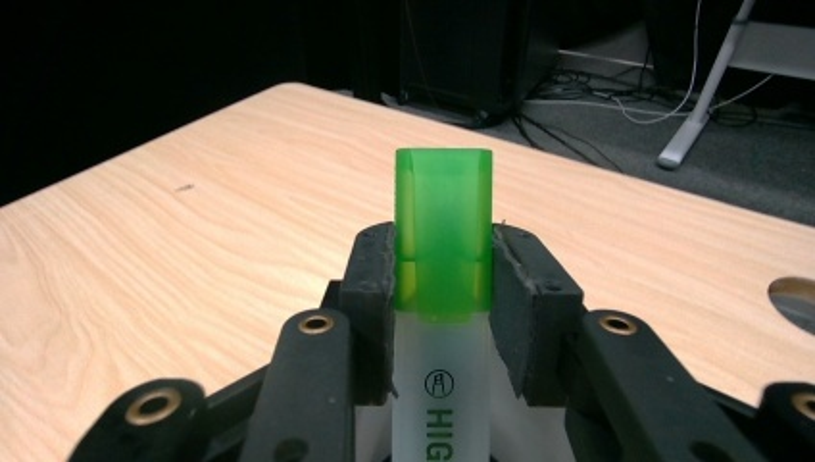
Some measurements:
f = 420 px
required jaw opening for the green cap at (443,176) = 2.1 cm
